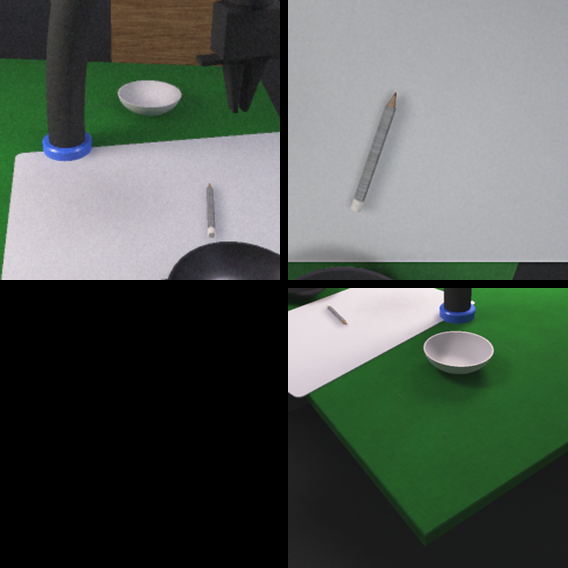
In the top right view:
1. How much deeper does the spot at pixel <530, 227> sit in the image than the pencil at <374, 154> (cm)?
Approximately 5.6 cm
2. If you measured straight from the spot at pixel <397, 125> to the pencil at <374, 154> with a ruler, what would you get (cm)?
Approximately 3.7 cm
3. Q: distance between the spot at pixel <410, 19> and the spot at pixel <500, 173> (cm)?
Approximately 17.3 cm
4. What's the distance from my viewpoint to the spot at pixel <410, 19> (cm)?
Approximately 32.5 cm
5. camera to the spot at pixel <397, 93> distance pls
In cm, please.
Approximately 33.5 cm
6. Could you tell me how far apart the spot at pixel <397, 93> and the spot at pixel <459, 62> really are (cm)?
Approximately 6.5 cm
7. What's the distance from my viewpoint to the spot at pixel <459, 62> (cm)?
Approximately 34.0 cm
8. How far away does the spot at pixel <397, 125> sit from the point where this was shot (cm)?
Approximately 34.1 cm
